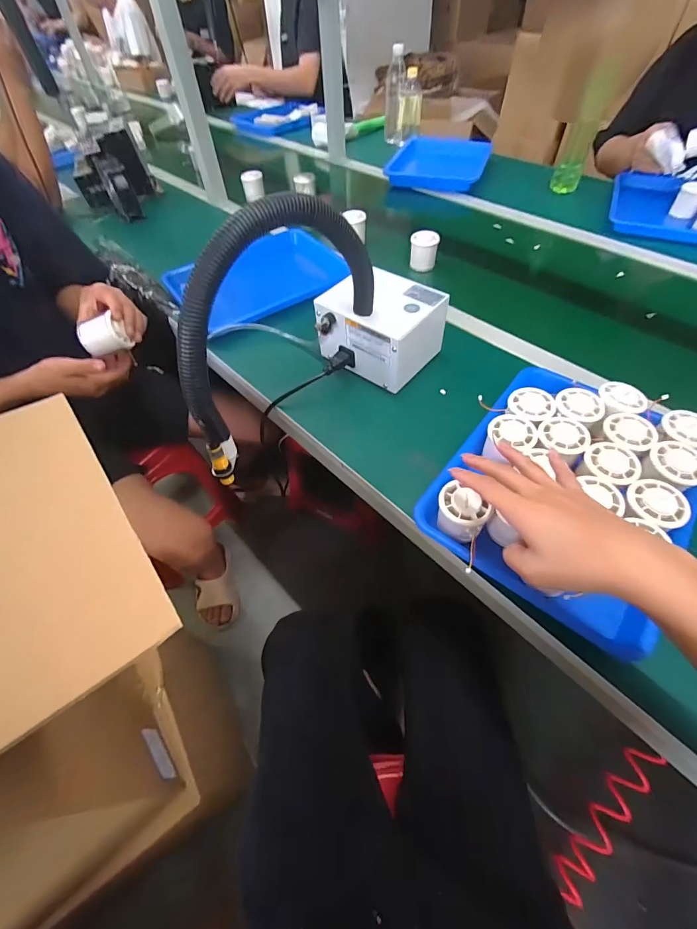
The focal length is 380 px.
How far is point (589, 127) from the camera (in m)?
0.887
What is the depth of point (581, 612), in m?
0.419
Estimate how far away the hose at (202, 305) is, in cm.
44.7
